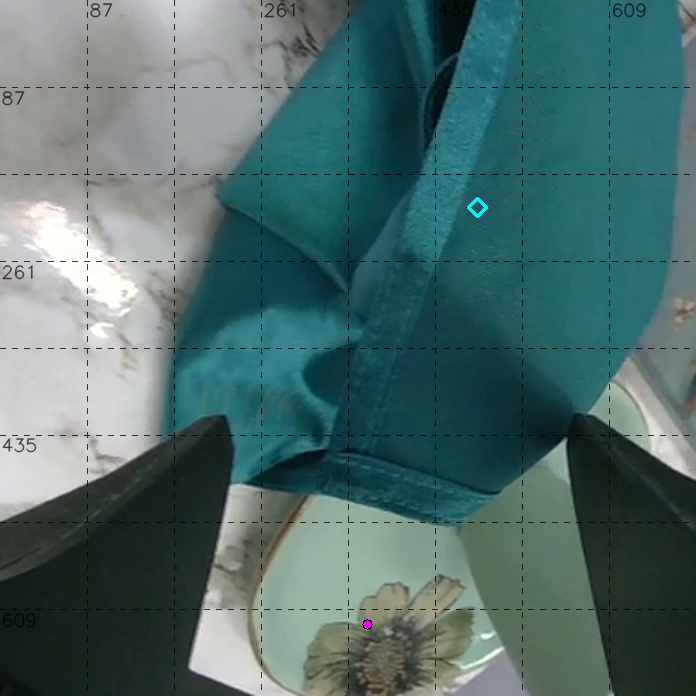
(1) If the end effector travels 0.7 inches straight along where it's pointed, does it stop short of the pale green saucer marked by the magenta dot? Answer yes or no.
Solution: yes
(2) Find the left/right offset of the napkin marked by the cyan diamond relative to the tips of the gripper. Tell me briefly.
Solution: Around 0.6 inches to the right.
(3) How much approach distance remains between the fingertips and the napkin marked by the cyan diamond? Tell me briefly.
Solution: The napkin marked by the cyan diamond: 0.9 inches.
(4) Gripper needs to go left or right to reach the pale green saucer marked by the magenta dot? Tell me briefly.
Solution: Left.
